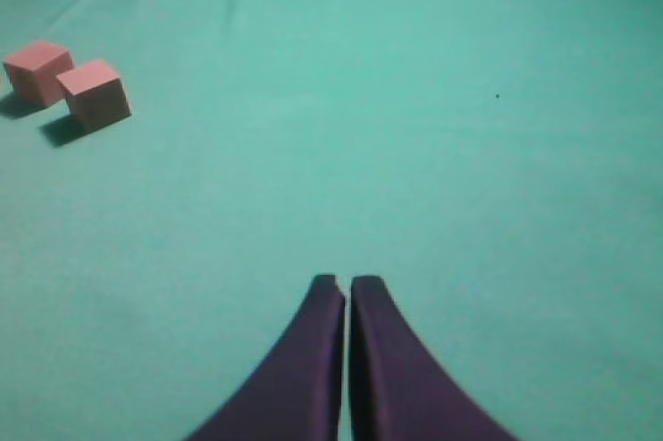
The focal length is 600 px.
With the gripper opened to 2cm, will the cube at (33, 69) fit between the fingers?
no
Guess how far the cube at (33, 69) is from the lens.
roughly 38.5cm
